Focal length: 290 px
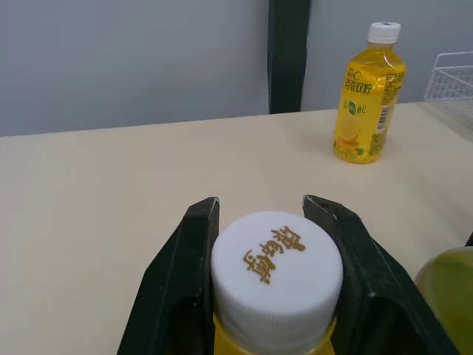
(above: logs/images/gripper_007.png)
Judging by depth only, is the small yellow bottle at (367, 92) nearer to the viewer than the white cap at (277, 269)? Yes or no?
no
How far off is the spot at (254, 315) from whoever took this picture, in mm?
59mm
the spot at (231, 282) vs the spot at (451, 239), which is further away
the spot at (451, 239)
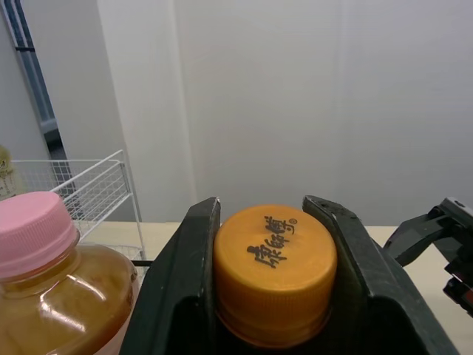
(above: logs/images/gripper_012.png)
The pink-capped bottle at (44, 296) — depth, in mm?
94mm
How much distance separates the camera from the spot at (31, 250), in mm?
86mm
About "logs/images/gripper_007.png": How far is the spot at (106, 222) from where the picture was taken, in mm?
301mm
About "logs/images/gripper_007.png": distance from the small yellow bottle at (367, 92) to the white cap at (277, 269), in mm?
310mm
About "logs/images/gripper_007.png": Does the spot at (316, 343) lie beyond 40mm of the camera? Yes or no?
yes
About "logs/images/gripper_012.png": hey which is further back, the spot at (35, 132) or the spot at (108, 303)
the spot at (35, 132)
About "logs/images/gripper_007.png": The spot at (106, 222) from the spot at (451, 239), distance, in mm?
338mm
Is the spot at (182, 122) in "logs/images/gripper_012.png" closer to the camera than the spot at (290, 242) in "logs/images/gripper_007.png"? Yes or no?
no
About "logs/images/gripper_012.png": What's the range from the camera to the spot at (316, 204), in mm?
84mm
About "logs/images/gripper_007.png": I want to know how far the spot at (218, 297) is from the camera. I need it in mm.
64mm
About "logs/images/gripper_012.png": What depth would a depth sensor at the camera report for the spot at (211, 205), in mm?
82mm
